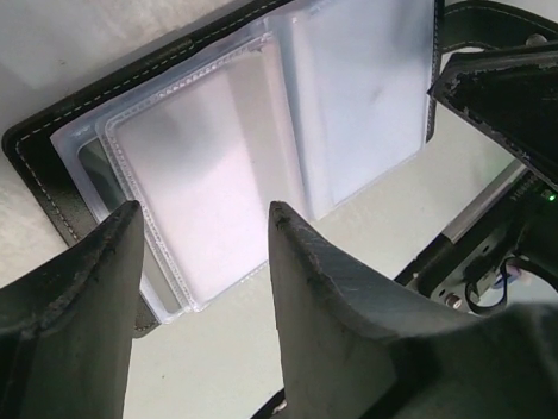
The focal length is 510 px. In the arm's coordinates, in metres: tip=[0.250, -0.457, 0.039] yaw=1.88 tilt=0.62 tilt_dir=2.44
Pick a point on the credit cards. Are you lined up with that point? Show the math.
Credit cards: pixel (204, 150)
Where the gripper would land if lowered vertically: (174, 181)
Gap right in the picture ≈ 0.011 m
Gap up in the picture ≈ 0.009 m
Picture right, in the arm's axes = (cos(yaw), sin(yaw)) = (cos(1.88), sin(1.88)) = (-0.304, 0.953)
Picture up, in the arm's axes = (-sin(yaw), cos(yaw)) = (-0.953, -0.304)
Move = gap right × picture right + gap up × picture up = 0.011 × (-0.304, 0.953) + 0.009 × (-0.953, -0.304) = (-0.012, 0.008) m
Goal = tip + move = (0.250, -0.457) + (-0.012, 0.008) = (0.238, -0.449) m
Distance to move = √((-0.012)² + 0.008²) = 0.014 m
Lined up (within 0.02 m)? 0.014 < 0.02, so yes
